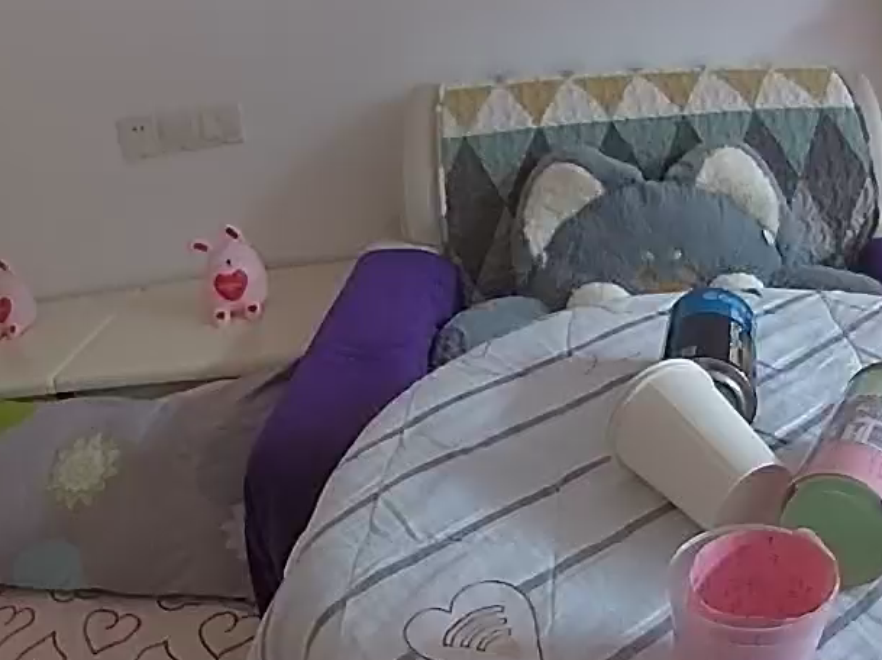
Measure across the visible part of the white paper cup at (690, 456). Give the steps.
True size ≈ 6.2 cm
Edge pixels: (652, 488), (740, 416)
Size in the image = √((740 - 652)² + (488 - 416)²) = 114 px
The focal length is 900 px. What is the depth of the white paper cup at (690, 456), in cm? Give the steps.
Distance from the camera = focal length × true size / size in the image = 900 × 6.2 / 114 = 48.9 cm
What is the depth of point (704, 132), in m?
1.255
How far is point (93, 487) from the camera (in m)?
1.182
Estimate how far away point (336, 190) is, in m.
1.565
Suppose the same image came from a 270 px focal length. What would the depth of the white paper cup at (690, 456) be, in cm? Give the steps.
Distance from the camera = focal length × true size / size in the image = 270 × 6.2 / 114 = 14.7 cm
